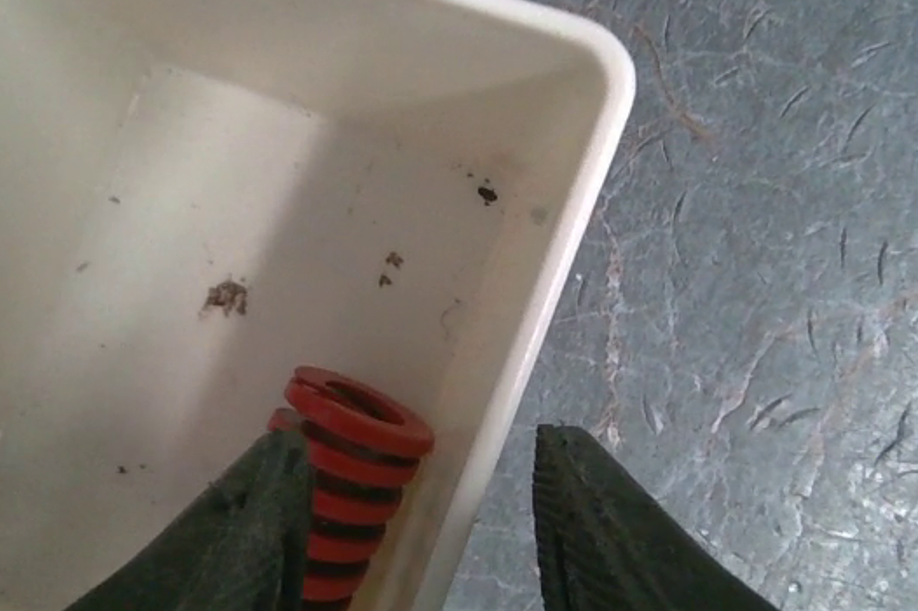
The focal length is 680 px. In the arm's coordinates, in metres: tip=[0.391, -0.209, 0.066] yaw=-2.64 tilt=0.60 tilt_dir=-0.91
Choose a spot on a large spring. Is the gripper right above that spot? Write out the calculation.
Large spring: pixel (355, 486)
Going straight down, the gripper lands at: (459, 449)
Gap right in the picture ≈ -0.015 m
Gap up in the picture ≈ -0.002 m
Picture right, in the arm's axes = (cos(yaw), sin(yaw)) = (cos(-2.64), sin(-2.64)) = (-0.877, -0.481)
Picture up, in the arm's axes = (-sin(yaw), cos(yaw)) = (0.481, -0.877)
Move = gap right × picture right + gap up × picture up = -0.015 × (-0.877, -0.481) + (-0.002) × (0.481, -0.877) = (0.012, 0.009) m
Goal = tip + move = (0.391, -0.209) + (0.012, 0.009) = (0.403, -0.200) m
Length of the move = √(0.012² + 0.009²) = 0.015 m
Lined up (within 0.02 m)? 0.015 < 0.02, so yes
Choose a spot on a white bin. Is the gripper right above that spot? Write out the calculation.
White bin: pixel (555, 60)
Going straight down, the gripper lands at: (459, 449)
Gap right in the picture ≈ 0.018 m
Gap up in the picture ≈ 0.058 m
Picture right, in the arm's axes = (cos(yaw), sin(yaw)) = (cos(-2.64), sin(-2.64)) = (-0.877, -0.481)
Picture up, in the arm's axes = (-sin(yaw), cos(yaw)) = (0.481, -0.877)
Move = gap right × picture right + gap up × picture up = 0.018 × (-0.877, -0.481) + 0.058 × (0.481, -0.877) = (0.012, -0.060) m
Goal = tip + move = (0.391, -0.209) + (0.012, -0.060) = (0.403, -0.269) m
Length of the move = √(0.012² + (-0.060)²) = 0.061 m
Lined up (within 0.02 m)? 0.061 ≥ 0.02, so no
